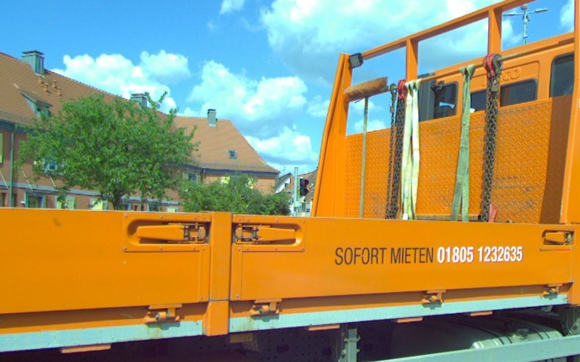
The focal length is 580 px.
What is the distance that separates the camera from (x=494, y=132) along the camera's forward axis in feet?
13.0

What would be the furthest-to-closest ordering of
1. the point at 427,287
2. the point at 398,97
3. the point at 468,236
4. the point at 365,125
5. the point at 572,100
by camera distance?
the point at 365,125 → the point at 398,97 → the point at 572,100 → the point at 468,236 → the point at 427,287

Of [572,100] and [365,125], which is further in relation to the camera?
[365,125]

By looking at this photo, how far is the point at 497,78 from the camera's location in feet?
12.7

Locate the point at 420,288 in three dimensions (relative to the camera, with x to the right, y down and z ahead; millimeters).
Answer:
(581, 459, 2548)

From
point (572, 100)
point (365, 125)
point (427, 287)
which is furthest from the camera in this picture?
point (365, 125)

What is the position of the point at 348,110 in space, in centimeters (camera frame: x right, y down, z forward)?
(55, -62, 543)

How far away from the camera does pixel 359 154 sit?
5.24 meters

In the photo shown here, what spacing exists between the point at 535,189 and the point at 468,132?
67 centimetres

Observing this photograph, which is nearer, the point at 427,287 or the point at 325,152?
the point at 427,287

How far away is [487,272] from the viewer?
279 centimetres

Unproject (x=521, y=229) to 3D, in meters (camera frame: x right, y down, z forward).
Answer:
(1.47, 0.30, 3.70)

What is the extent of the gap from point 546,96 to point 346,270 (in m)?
2.08

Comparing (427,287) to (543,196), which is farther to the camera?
(543,196)

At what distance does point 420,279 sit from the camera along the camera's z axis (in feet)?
8.37

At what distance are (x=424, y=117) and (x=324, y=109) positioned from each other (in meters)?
0.90

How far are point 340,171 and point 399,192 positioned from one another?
2.83 feet

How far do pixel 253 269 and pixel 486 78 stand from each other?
264cm

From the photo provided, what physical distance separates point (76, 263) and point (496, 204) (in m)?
3.01

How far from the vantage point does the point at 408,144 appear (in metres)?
4.62

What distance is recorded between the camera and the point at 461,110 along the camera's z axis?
4.24 m

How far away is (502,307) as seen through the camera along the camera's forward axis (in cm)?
308

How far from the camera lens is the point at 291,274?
2195 mm
